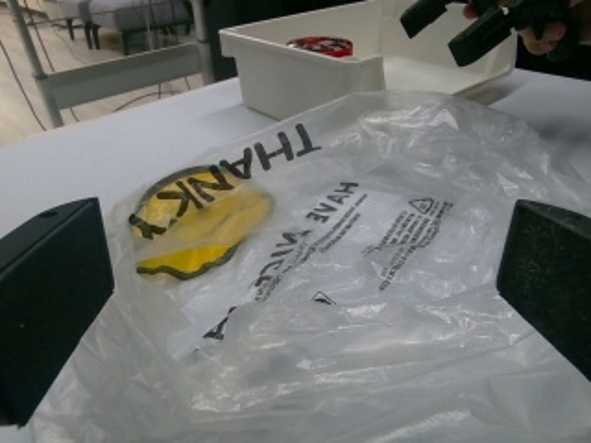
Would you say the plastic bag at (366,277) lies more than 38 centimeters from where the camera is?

No.

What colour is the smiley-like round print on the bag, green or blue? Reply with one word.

Yellow

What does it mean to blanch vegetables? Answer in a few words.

Boil briefly, then chill in ice water

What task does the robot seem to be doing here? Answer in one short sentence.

It seems to be handling a plastic bag on a table, perhaps to pack or unpack it.

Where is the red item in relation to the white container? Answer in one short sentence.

The red item is inside the white container.

